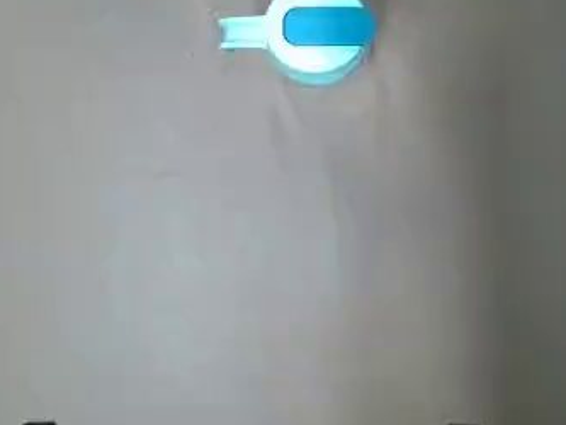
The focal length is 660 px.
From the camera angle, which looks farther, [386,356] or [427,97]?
[386,356]

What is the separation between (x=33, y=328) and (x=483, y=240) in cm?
43.7

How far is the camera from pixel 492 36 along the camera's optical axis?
0.565 metres

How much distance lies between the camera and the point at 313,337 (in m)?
0.625

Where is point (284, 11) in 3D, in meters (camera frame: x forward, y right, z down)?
(0.388, 0.001, -0.118)

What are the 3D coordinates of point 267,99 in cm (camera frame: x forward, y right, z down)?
(58.6, -1.3, -10.0)

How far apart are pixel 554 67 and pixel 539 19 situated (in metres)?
0.043

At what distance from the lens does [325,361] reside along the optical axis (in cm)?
62.9

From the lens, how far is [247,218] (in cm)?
60.8

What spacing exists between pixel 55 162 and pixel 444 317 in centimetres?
38.8

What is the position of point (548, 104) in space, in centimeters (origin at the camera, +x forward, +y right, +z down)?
(57.3, 23.2, -9.4)

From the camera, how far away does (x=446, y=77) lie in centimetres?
57.4

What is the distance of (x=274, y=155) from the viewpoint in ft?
1.954

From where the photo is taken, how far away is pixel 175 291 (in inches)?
24.62

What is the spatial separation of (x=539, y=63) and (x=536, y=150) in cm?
7.5

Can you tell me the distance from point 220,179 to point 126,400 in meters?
0.241

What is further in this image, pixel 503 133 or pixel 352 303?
pixel 352 303

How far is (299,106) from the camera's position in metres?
0.586

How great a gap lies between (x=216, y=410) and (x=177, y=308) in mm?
110

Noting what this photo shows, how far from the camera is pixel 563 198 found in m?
0.586
